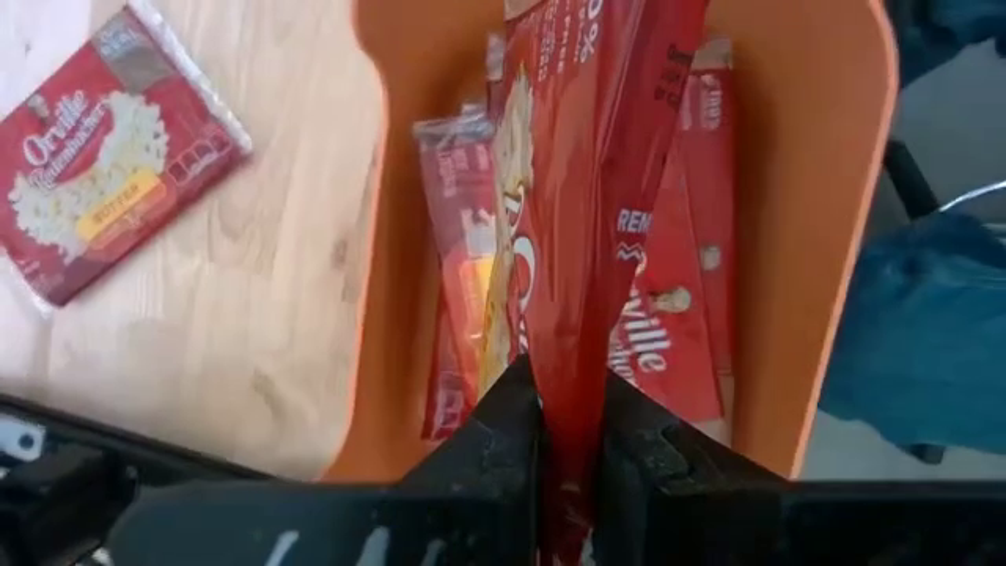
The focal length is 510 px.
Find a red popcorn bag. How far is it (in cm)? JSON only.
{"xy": [123, 135], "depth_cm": 29.7}
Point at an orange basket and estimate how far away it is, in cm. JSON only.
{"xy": [811, 47], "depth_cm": 18.0}
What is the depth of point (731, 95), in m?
0.213
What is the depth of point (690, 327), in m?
0.215
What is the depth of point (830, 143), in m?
0.182
